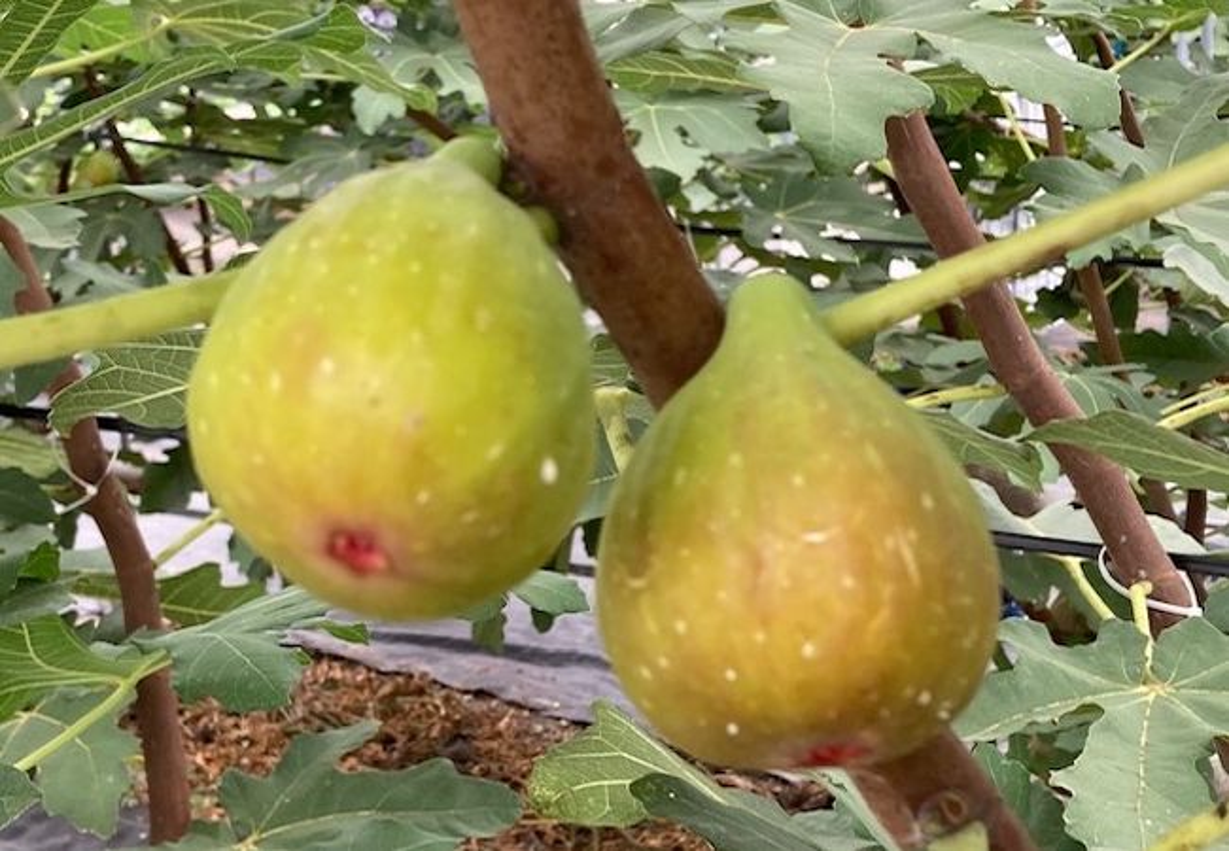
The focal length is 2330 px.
Question: Does the fig @ (795, 558) measure wider than 0.026 m across?
Answer: yes

Question: Estimate depth: the leaf stem @ (91, 715). Roughly is fine. Use a full sentence.
Answer: The leaf stem @ (91, 715) is at a depth of 0.68 m.

Question: Depth reading at the white plastic clip @ (78, 479)? Roughly is fine. Use a full sentence.
Answer: The picture puts the white plastic clip @ (78, 479) at a depth of 0.83 m.

Question: Which lies at the greater depth: the branch @ (1027, 365) or the fig @ (795, 558)? Use a full sentence.
Answer: Of the branch @ (1027, 365) and the fig @ (795, 558), the camera is farther from the branch.

